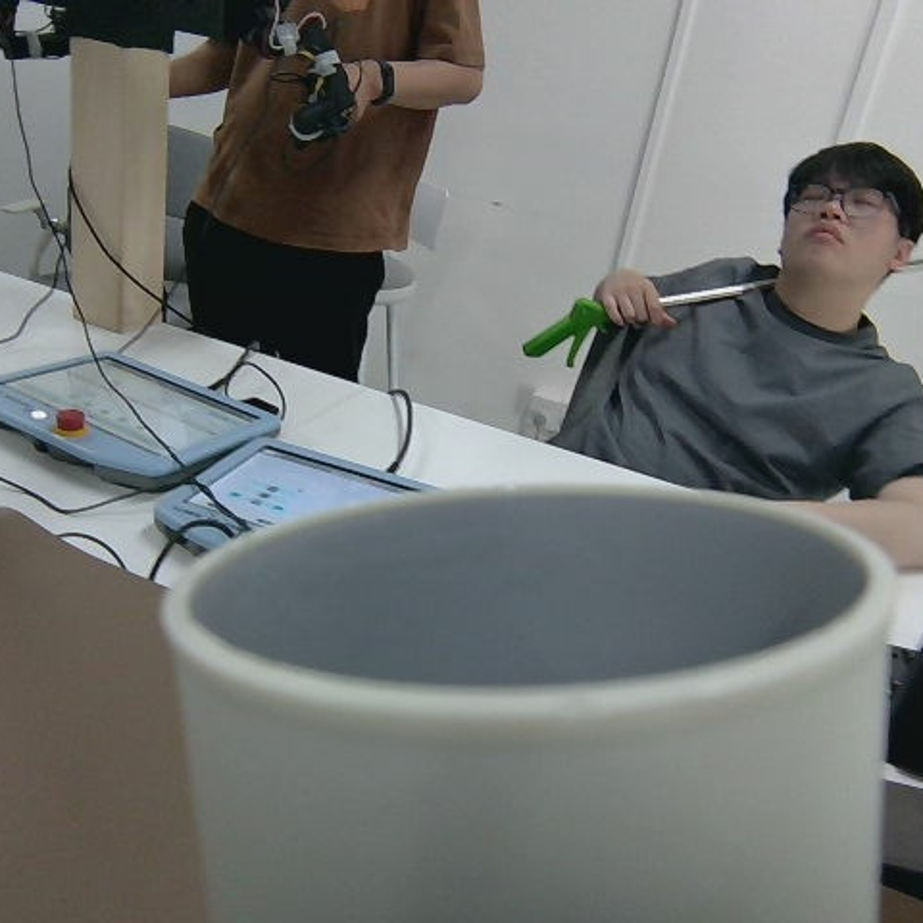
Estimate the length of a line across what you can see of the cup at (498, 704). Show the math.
Actual size ≈ 7.6 cm
Edges: (183, 704), (885, 704)
Size in pixels = 885 − 183 = 702 px
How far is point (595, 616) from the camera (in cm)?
14.7
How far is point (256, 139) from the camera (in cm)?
154.7
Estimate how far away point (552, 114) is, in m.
2.244
